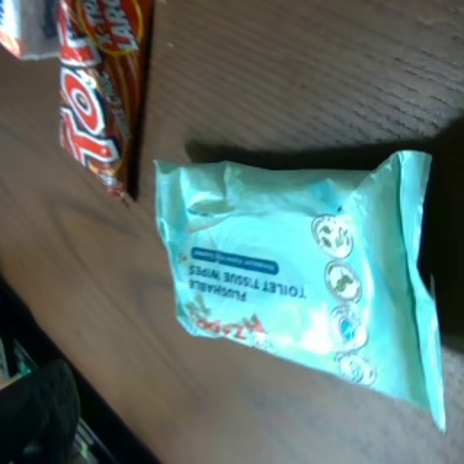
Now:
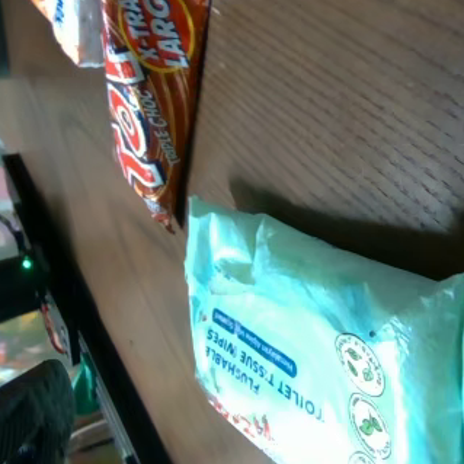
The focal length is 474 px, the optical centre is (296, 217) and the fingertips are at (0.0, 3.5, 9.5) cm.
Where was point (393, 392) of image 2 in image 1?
[359, 248]
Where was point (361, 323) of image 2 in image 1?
[330, 204]
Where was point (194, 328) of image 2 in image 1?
[175, 269]
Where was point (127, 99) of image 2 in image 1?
[85, 81]
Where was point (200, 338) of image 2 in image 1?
[182, 276]
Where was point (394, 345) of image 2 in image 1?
[356, 211]
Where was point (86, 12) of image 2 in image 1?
[26, 6]
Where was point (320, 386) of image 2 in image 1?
[300, 270]
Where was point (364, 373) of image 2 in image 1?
[336, 241]
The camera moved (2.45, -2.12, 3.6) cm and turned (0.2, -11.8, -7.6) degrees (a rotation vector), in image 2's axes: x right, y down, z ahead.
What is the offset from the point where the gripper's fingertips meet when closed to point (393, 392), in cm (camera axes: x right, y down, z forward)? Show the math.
In image 1: (359, 248)
Lens distortion: small
With the camera's turn undone = (359, 248) rotated by (-0.2, 11.8, 7.6) degrees = (457, 266)
Disparity in y = 266 - 392 = -126 px
Pixels from centre = 266 - 217 = 49 px
Depth = (focal length · move down - pixels from centre · move ahead) / disparity = (474 · (-2.12) - 49 · 3.6) / (-126) = (-1004.88 - 176.4) / (-126) = -1181.28 / (-126) = 9.4 cm
Right of the camera = (x - centre x) · depth / focal length = (393 - 296) · 9.4 / 474 = 1.9 cm
Down from the camera = (y - centre y) · depth / focal length = (392 - 217) · 9.4 / 474 = 3.5 cm
From the fingertips = (right, down, depth) - fingertips = (1.9, 3.5, 9.4) - (0.0, 3.5, 9.5) = (1.9, 0.0, -0.1) cm
If I closed now, would that point be between the fingertips? yes
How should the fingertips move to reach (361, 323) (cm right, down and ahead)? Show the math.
In image 1: (330, 204)
Lens distortion: small
With the camera's turn undone = (330, 204) rotated by (-0.2, 11.8, 7.6) degrees = (432, 217)
Disparity in y = 217 - 323 = -106 px
Pixels from centre = 217 - 217 = 0 px
Depth = (focal length · move down - pixels from centre · move ahead) / disparity = (474 · (-2.12) - 0 · 3.6) / (-106) = (-1004.88 - 0) / (-106) = -1004.88 / (-106) = 9.5 cm
Right of the camera = (x - centre x) · depth / focal length = (361 - 296) · 9.5 / 474 = 1.3 cm
Down from the camera = (y - centre y) · depth / focal length = (323 - 217) · 9.5 / 474 = 2.1 cm
From the fingertips = (right, down, depth) - fingertips = (1.3, 2.1, 9.5) - (0.0, 3.5, 9.5) = (1.3, -1.4, 0.0) cm
If I closed now, would that point be between the fingertips? maybe
